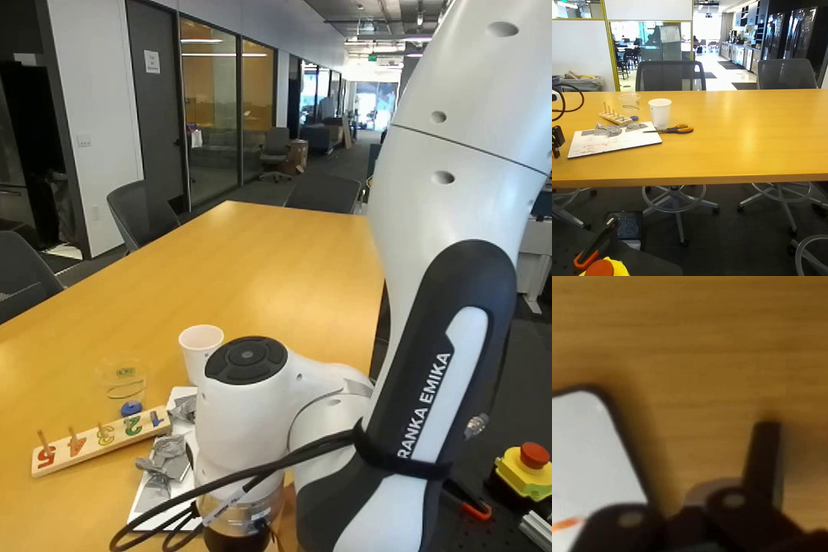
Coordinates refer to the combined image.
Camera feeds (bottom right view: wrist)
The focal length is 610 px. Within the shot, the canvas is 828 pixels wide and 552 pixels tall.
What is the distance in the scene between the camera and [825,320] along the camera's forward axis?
0.147 meters

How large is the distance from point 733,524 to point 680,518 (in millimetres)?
15

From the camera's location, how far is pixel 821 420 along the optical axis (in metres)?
0.158

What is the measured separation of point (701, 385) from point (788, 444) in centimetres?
2.8

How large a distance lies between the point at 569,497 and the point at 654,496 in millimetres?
22

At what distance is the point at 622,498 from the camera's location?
0.173 m

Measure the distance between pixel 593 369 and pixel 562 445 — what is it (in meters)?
0.022

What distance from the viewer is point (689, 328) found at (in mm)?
154

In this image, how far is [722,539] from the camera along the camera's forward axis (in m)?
0.113

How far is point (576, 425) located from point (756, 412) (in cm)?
4.6

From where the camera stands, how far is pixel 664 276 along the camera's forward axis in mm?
149

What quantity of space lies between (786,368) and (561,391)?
0.057 m

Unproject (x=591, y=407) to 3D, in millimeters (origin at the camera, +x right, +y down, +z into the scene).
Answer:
(-24, -2, 162)

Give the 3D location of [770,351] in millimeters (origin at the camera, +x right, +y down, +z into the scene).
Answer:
(20, -16, 153)

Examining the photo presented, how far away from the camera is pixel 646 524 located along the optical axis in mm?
115

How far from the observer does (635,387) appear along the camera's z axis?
0.163m

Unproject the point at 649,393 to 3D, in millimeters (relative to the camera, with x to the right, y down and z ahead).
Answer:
(-10, -5, 163)

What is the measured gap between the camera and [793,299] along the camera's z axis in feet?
0.478
